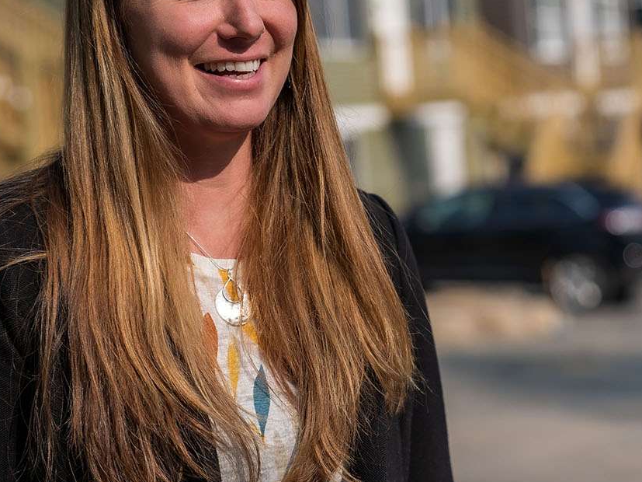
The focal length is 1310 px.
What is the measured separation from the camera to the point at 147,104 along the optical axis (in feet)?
6.63

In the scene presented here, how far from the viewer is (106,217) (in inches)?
77.1

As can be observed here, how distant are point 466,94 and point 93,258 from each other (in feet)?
72.2

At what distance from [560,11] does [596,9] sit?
271cm

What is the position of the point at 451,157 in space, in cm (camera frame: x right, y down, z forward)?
(266, -170, 2656)

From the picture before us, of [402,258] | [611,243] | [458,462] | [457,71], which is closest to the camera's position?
[402,258]

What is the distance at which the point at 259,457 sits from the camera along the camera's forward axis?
79.3 inches

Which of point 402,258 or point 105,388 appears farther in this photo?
point 402,258

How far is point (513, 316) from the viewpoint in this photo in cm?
1526

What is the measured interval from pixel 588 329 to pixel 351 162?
527 inches

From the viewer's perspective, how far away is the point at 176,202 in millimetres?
2068

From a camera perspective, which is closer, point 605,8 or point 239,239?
point 239,239

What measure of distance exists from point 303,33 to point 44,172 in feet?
1.62

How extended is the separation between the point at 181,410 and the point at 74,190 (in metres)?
0.37

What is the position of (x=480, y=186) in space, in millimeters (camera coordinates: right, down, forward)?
(2186, -748, 17821)

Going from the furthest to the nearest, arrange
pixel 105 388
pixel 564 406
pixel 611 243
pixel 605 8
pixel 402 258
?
pixel 605 8 > pixel 611 243 > pixel 564 406 > pixel 402 258 > pixel 105 388

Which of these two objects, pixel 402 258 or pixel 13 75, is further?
pixel 13 75

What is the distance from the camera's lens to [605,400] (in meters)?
11.3

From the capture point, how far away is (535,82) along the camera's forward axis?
81.3 feet

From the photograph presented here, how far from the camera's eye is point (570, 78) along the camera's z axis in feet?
86.4

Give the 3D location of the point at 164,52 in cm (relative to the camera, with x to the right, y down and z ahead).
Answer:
(-24, -29, 199)

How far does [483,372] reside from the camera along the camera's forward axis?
12972 millimetres

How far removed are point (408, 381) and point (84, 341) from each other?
597mm
